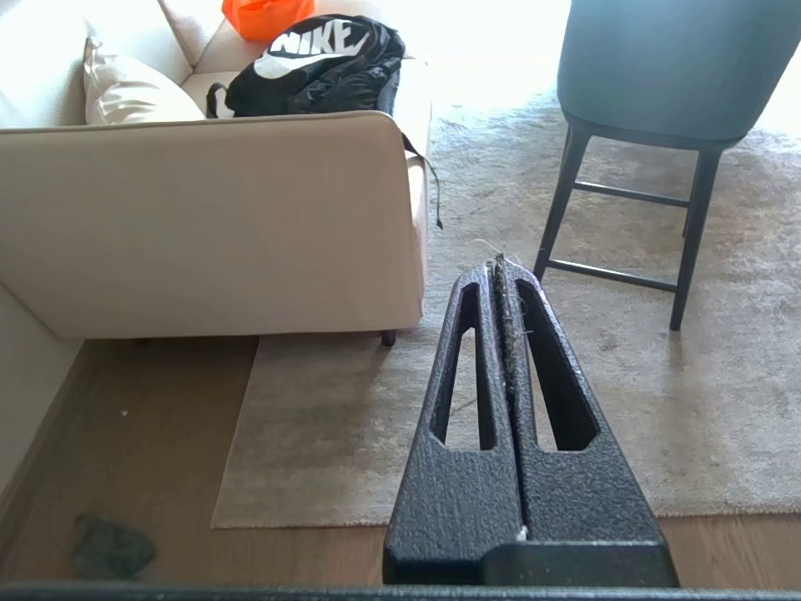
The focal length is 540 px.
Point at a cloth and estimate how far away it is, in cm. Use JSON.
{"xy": [111, 547], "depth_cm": 107.3}
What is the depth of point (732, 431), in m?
1.18
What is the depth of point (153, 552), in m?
1.06
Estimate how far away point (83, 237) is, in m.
0.98
